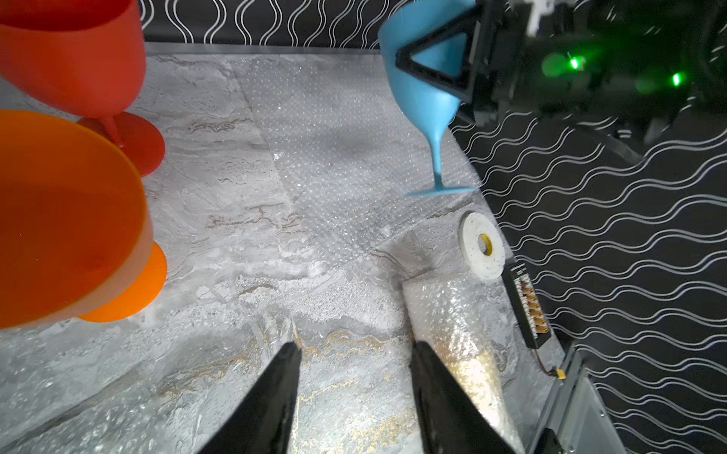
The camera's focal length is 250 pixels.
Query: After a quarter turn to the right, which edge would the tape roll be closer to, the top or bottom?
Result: bottom
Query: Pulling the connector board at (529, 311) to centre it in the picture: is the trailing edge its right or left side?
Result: right
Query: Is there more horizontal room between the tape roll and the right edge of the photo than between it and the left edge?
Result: no
